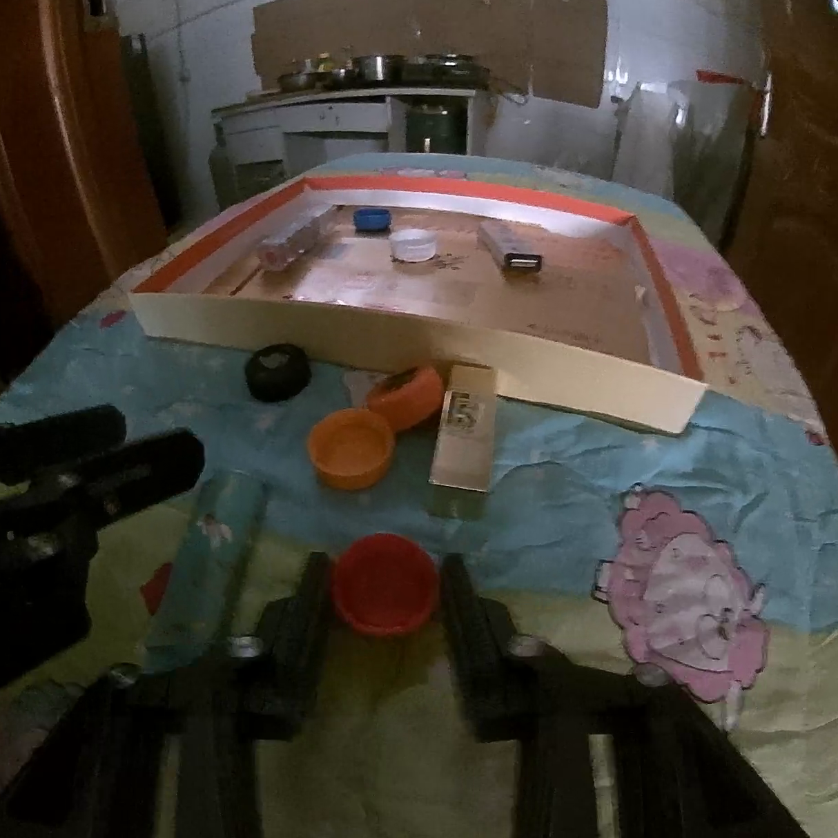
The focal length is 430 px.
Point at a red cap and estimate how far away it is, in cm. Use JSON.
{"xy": [385, 593], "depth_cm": 11.2}
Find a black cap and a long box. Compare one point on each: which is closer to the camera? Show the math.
Black cap: pixel (278, 373), depth ≈ 17.9 cm
Long box: pixel (466, 431), depth ≈ 14.3 cm
Comparison: 14.3 < 17.9
Answer: long box
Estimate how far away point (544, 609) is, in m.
0.118
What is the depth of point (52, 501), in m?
0.065
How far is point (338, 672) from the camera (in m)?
0.110
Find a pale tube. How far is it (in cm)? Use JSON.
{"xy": [218, 556], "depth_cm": 12.5}
